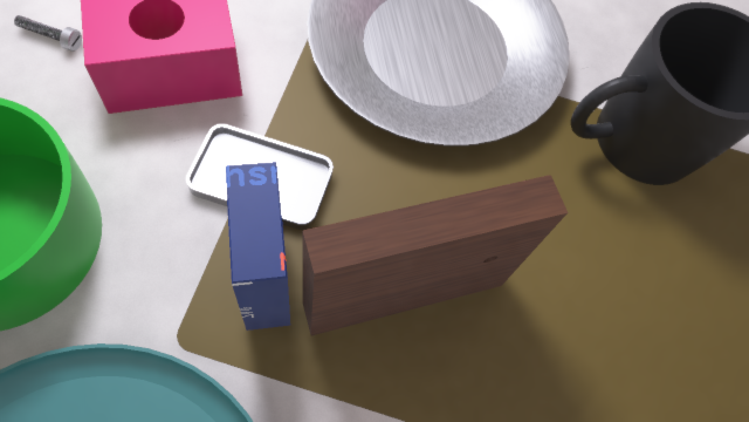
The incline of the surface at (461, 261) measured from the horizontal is 90 degrees.
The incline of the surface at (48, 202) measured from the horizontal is 0 degrees.
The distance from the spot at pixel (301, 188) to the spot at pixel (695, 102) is 9.4 in.
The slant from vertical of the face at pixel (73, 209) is 0 degrees.
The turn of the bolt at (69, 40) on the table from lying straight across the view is 19 degrees.
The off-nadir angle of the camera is 26 degrees.
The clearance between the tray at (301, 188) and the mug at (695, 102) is 6.2 in.
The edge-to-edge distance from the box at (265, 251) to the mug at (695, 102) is 7.6 in.
